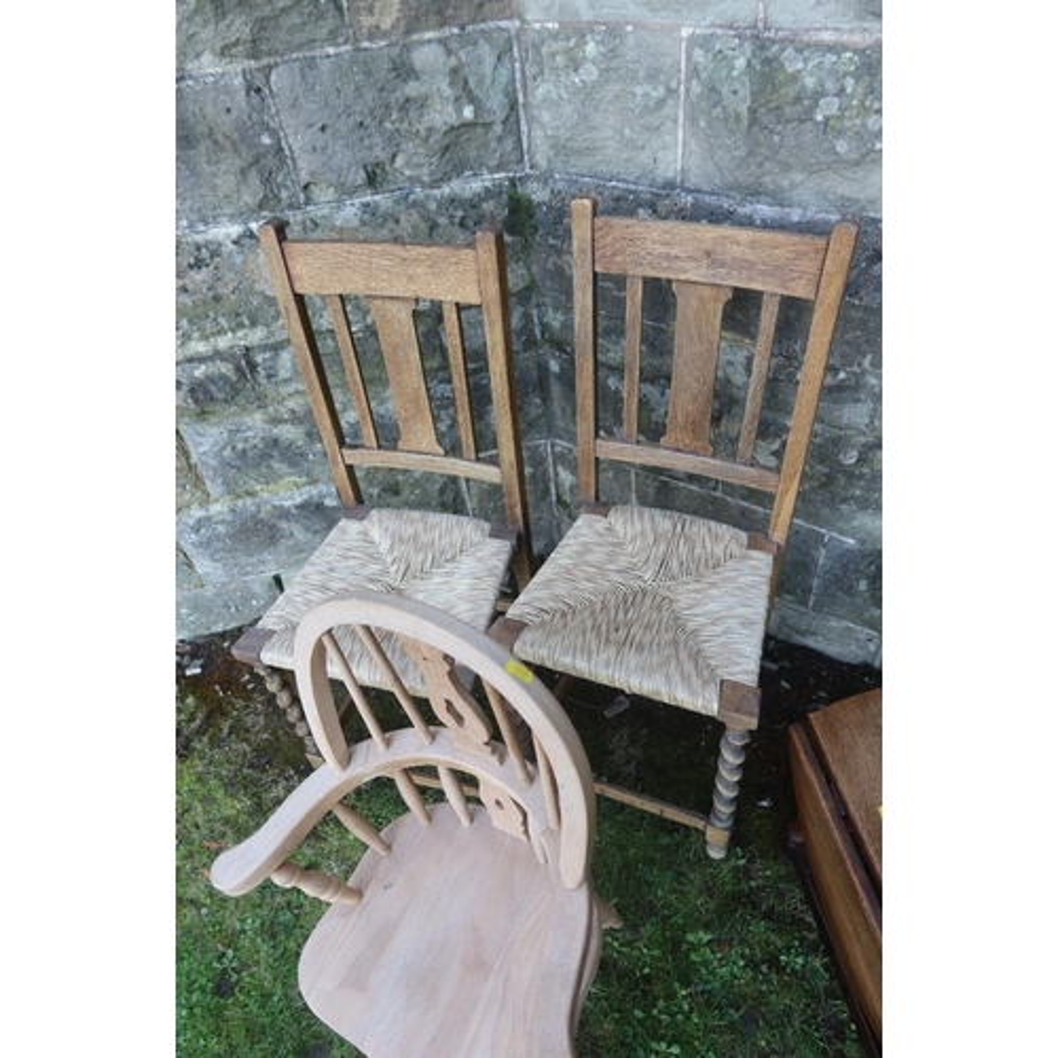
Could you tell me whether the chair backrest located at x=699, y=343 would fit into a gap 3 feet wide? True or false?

true

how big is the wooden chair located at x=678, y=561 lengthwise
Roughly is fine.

approximately 3 feet

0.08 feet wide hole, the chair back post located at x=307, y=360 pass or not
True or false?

false

